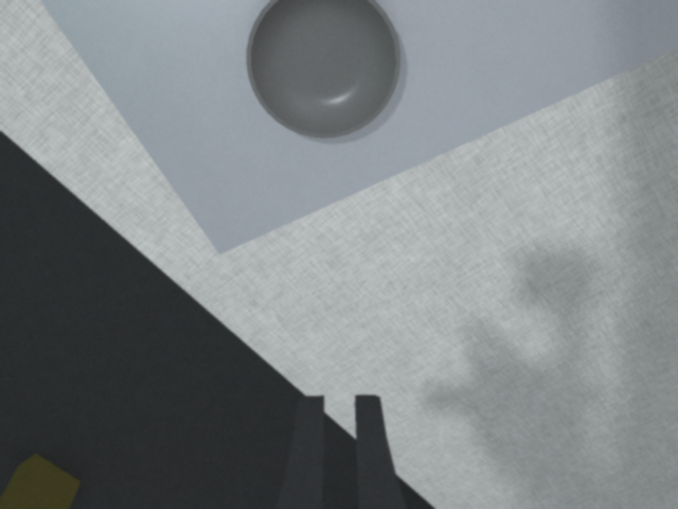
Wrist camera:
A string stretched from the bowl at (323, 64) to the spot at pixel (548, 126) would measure 17.1 cm.
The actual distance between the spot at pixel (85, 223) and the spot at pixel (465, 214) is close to 130.6 cm.
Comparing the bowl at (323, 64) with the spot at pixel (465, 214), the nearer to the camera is the bowl at (323, 64).
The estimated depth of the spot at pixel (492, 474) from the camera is 62.7 cm.
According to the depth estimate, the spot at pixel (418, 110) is 41.8 cm from the camera.
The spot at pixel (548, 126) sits 42.6 cm from the camera.
